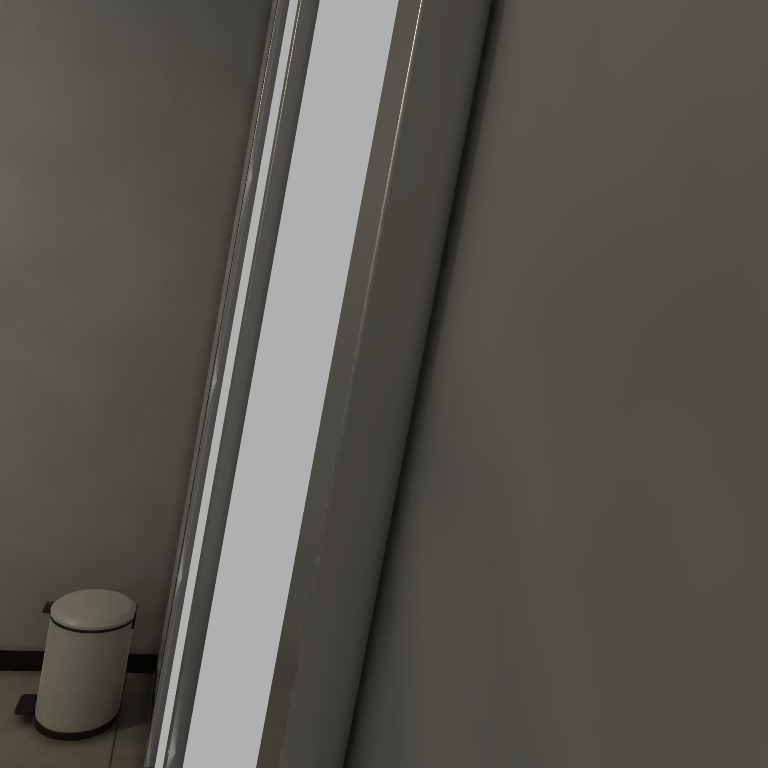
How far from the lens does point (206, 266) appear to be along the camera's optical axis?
2.19 metres

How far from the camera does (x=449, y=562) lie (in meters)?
0.20

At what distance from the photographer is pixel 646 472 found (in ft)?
0.40

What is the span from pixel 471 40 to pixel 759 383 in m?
0.19

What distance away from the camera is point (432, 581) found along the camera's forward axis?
0.680 feet

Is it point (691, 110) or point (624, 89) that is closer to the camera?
point (691, 110)

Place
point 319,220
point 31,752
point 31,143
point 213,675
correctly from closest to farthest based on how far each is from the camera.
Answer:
point 319,220 → point 213,675 → point 31,752 → point 31,143

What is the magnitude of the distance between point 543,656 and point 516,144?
15.2cm

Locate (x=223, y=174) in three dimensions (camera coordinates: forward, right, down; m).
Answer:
(2.175, -0.561, -0.732)

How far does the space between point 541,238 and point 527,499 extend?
0.240ft

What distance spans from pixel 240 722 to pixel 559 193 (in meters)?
0.45

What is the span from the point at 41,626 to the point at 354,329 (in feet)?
7.92

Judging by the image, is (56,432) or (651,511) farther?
(56,432)

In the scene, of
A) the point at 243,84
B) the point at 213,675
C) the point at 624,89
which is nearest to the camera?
the point at 624,89

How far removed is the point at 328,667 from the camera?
0.25 m

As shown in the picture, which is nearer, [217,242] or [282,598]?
[282,598]

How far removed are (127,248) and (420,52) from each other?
210.3 centimetres

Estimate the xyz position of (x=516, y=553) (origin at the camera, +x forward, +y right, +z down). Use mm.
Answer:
(162, 35, 44)

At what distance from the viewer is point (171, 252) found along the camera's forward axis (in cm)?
215.4

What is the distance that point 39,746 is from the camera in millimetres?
1822

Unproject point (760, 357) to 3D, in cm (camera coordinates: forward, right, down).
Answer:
(10.3, 6.2, -0.4)

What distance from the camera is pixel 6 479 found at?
2082mm

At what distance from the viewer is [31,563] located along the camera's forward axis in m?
2.13
